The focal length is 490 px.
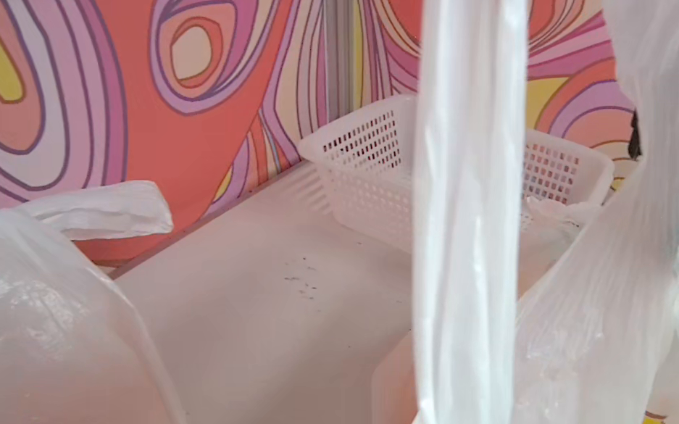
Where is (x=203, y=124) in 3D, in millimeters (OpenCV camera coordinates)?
(-160, -101, 696)

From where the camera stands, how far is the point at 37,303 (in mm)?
309

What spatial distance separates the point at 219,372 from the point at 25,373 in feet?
0.64

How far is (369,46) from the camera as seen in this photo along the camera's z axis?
0.83 meters

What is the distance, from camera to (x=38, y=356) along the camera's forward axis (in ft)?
0.99

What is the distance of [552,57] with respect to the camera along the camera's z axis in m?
0.65

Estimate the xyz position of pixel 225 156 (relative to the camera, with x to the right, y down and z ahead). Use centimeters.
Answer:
(-14.3, -6.7, 73.8)

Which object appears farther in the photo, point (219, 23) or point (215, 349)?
point (219, 23)

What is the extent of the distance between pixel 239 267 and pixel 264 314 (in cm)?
8.5

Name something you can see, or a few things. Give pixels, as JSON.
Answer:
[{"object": "taut white handle", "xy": [465, 208]}]

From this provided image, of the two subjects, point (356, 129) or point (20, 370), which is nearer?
point (20, 370)

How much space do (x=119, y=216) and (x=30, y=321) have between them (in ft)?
0.41

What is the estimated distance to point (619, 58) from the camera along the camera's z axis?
0.338 ft

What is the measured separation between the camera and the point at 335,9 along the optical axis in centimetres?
82.4

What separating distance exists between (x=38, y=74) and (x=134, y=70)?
9.1cm

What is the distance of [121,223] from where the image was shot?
42.1 centimetres

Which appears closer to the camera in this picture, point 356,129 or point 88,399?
point 88,399

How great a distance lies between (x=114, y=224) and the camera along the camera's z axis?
0.41 meters
